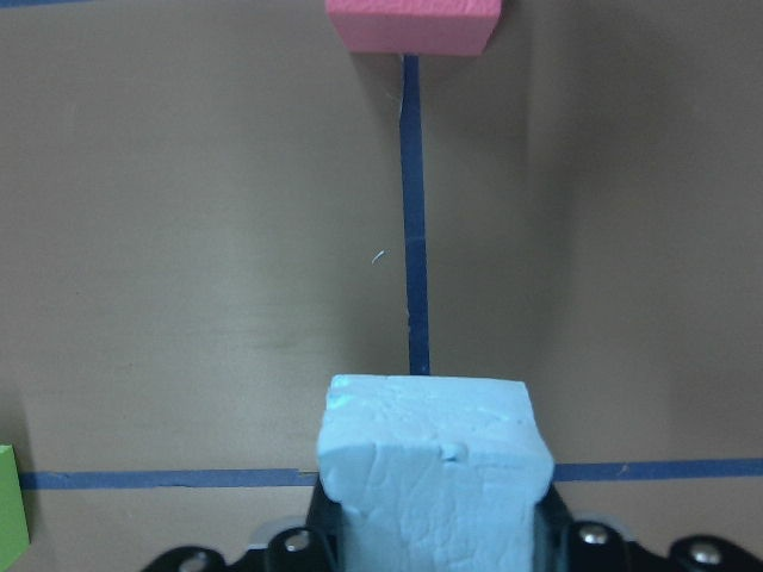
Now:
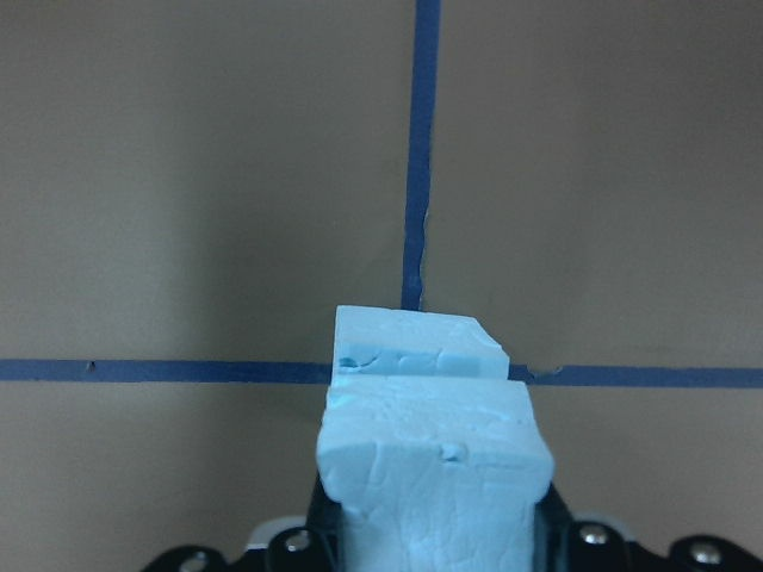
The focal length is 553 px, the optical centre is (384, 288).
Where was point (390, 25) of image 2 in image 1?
out of view
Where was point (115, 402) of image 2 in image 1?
[643, 498]
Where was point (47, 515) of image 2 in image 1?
out of view
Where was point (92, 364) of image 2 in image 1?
[626, 466]
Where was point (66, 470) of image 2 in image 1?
hidden
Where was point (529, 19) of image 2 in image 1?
out of view
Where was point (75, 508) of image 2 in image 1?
out of view
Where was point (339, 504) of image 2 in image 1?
moved
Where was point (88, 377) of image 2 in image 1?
[622, 477]
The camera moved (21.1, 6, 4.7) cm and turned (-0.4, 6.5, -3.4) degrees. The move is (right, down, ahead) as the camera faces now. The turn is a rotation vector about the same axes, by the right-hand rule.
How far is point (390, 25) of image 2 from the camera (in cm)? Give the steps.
In image 1: out of view, so can't triangulate
Depth: about 22.0 cm
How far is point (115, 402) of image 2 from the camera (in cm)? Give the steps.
In image 1: (643, 498)
Lens distortion: small
Corrected for the turn = (643, 498) rotated by (0.4, -6.5, 3.4) degrees = (558, 497)
Parallax in x = 558 - 115 = 443 px
Pixels from centre = 558 - 384 = 174 px
Depth = (focal length * move right - pixels from centre * move ahead) / parallax = (553 * 21.1 - 174 * 4.7) / 443 = (11668.3 - 817.8) / 443 = 10850.5 / 443 = 24.5 cm
